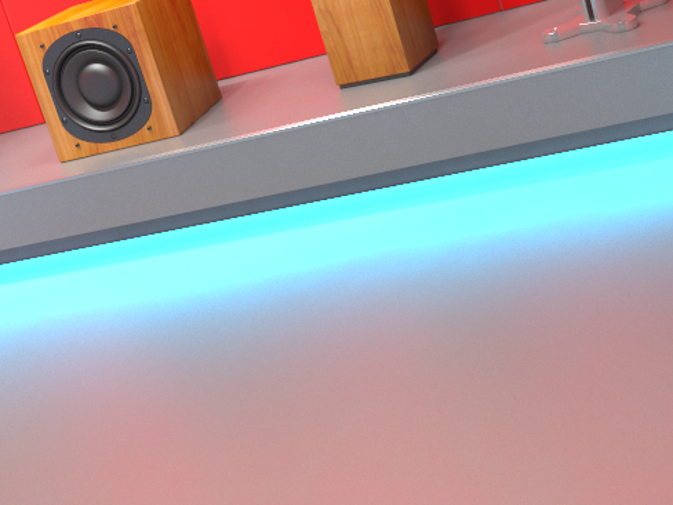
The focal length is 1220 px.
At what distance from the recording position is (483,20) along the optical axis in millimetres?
3368

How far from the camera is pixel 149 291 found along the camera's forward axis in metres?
2.82

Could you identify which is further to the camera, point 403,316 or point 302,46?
point 302,46

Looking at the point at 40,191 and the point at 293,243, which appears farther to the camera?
the point at 40,191

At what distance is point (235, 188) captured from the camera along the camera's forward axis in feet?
9.60

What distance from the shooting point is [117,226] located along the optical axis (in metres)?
3.28

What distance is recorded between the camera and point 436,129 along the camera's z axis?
9.03 ft

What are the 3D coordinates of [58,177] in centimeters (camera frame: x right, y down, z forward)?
(-70, -19, 305)

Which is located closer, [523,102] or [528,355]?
[528,355]

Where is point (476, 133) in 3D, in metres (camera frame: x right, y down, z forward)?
(0.31, -0.27, 2.74)

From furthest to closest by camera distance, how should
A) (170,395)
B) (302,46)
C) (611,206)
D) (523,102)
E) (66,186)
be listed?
1. (302,46)
2. (66,186)
3. (523,102)
4. (611,206)
5. (170,395)

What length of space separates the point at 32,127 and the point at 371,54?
1390mm

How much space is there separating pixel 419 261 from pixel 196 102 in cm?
99

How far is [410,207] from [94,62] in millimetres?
912

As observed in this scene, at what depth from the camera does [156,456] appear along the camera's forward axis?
6.70 ft

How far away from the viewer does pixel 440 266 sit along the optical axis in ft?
8.07

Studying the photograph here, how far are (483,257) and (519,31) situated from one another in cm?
89

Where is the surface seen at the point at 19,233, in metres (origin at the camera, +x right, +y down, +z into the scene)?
(-0.82, -0.05, 3.12)

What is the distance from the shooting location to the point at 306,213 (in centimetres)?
304

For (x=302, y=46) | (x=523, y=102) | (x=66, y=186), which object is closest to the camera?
(x=523, y=102)

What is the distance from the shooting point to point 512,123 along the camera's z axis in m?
2.71

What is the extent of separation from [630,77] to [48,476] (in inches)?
56.6

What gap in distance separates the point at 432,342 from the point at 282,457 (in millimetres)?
373
